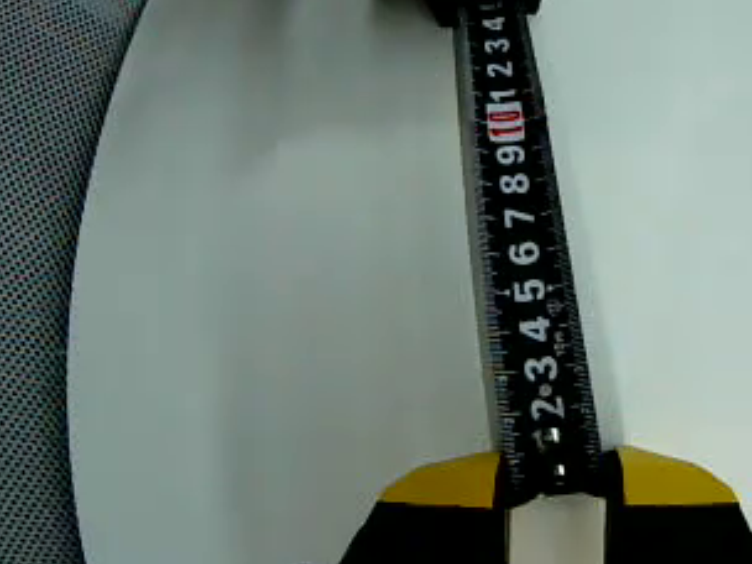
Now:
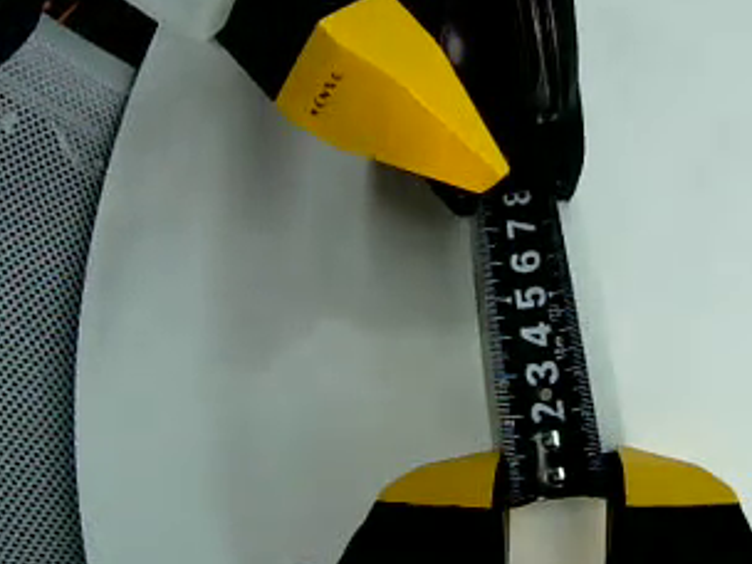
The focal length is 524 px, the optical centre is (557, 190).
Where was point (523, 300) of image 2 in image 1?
[501, 62]
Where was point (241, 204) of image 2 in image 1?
[261, 41]
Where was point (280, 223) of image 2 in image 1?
[296, 50]
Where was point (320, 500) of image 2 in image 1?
[306, 278]
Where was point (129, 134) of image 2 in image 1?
[158, 8]
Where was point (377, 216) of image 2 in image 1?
[381, 36]
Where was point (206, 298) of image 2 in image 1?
[222, 117]
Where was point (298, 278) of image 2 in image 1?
[308, 88]
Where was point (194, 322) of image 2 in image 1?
[208, 139]
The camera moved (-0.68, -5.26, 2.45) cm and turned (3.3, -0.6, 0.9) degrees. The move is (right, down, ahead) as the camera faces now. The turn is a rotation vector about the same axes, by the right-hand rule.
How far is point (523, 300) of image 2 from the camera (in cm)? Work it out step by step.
In image 1: (501, 62)
Lens distortion: small
Without the rotation = (501, 62) rotated by (-3.3, 0.6, -0.9) degrees = (505, 95)
Shift in y = 95 - 300 = -205 px
Pixels from centre = 95 - 190 = -95 px
Depth = (focal length × move down - pixels from centre × move ahead) / shift = (524 × (-5.26) - (-95) × 2.45) / (-205) = (-2756.24 - (-232.75)) / (-205) = -2523.49 / (-205) = 12.3 cm
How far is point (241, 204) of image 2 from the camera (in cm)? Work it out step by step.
In image 1: (261, 41)
Lens distortion: too large to triangulate
Depth by eye ≈ 16.1 cm
